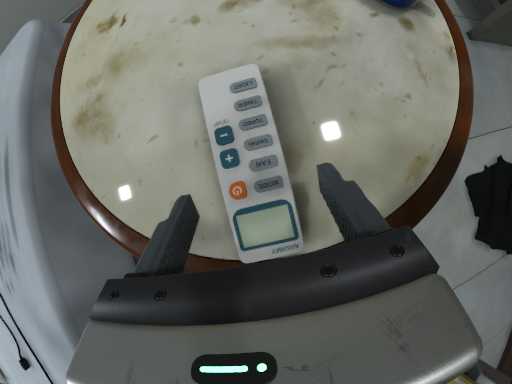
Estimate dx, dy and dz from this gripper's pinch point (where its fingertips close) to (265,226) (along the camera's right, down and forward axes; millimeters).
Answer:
(8, 27, 28)

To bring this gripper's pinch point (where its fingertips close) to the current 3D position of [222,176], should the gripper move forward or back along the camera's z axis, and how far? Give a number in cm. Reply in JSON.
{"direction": "forward", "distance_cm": 3.0}

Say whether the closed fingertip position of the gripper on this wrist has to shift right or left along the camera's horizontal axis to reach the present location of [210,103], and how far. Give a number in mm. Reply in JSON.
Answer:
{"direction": "left", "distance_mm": 37}

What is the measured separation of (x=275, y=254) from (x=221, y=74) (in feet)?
0.52

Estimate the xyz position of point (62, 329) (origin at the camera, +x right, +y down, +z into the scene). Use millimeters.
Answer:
(-370, 263, 269)

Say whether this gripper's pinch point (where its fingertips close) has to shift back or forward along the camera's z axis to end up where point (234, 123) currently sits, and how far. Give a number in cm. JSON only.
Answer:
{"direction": "forward", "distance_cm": 2.7}

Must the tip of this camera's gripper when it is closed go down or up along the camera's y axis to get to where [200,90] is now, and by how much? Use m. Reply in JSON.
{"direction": "up", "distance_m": 0.088}

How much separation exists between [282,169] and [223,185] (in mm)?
49

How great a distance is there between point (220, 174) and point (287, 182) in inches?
2.12

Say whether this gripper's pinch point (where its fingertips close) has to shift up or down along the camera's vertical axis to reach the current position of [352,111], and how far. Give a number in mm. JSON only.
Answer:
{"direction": "up", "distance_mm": 73}

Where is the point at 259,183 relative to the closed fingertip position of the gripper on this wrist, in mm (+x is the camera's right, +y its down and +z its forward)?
(3, -7, 26)

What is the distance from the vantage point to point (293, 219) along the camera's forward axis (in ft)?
0.59

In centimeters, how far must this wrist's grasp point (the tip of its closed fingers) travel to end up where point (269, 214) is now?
3.5

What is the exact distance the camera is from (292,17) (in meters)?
0.19

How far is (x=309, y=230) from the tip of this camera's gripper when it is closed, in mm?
74

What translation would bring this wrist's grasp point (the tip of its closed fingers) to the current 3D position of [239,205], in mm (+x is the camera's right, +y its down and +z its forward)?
(-12, 11, 30)

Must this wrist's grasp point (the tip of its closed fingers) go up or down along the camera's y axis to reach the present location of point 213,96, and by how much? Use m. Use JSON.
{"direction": "up", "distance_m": 0.081}

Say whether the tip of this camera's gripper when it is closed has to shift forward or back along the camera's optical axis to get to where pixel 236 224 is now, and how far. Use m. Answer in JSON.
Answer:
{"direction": "forward", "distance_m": 0.031}

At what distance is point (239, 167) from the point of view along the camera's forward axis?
0.18m

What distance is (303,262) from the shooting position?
62mm
